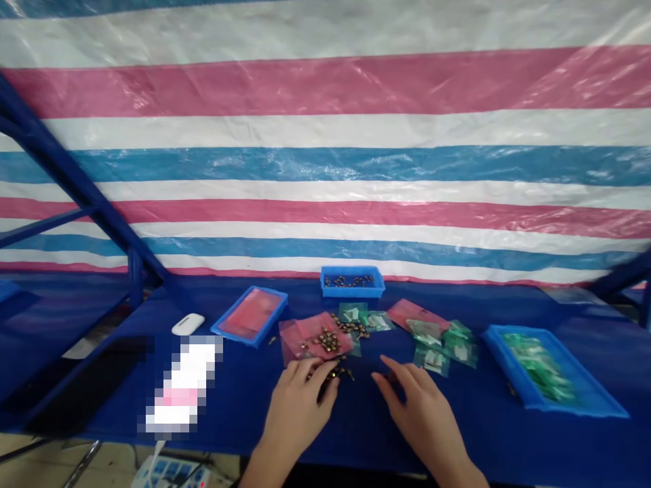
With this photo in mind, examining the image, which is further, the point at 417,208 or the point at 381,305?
the point at 381,305

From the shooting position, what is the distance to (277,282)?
2.015 ft

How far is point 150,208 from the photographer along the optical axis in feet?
1.487

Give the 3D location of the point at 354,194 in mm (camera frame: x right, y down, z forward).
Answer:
(57, -134, 443)

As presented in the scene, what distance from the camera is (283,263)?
564mm

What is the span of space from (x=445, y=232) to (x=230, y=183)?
49.4 cm

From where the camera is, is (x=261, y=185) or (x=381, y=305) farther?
(x=381, y=305)

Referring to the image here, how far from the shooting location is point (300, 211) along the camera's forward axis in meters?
0.474

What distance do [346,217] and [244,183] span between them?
0.774 ft

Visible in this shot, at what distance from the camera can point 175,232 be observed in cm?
50.1

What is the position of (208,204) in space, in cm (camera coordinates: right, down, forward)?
(-26.3, -11.7, 46.3)

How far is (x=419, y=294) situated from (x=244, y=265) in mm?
491

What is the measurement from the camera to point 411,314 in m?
0.478

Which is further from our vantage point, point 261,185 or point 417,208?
point 417,208

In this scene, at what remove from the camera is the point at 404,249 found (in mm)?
550

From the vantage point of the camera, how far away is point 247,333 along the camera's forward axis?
1.343 feet

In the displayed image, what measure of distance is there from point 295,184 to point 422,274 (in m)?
0.441

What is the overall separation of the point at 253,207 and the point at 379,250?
0.337m

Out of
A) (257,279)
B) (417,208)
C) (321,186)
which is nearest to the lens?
(321,186)

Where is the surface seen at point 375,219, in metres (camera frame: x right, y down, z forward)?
(0.112, -0.072, 0.494)

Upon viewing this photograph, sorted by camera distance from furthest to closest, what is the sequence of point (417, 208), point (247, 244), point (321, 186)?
1. point (247, 244)
2. point (417, 208)
3. point (321, 186)

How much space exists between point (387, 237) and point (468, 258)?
20.0 centimetres

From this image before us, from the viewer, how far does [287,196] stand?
44.5cm
